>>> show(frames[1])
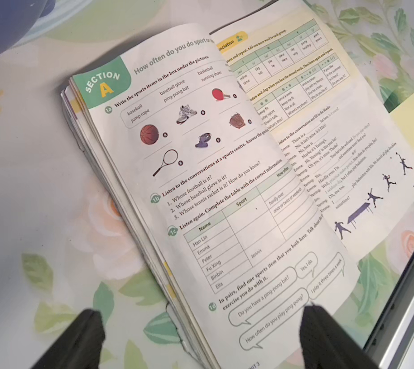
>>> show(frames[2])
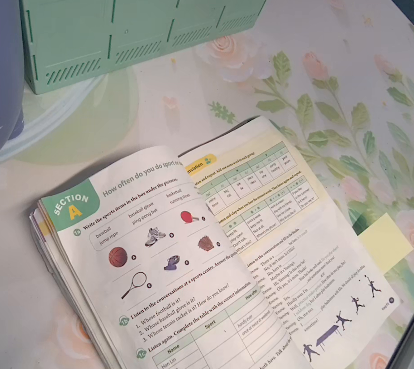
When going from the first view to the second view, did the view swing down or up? up
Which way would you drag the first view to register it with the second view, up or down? down
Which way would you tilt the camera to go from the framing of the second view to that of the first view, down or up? down
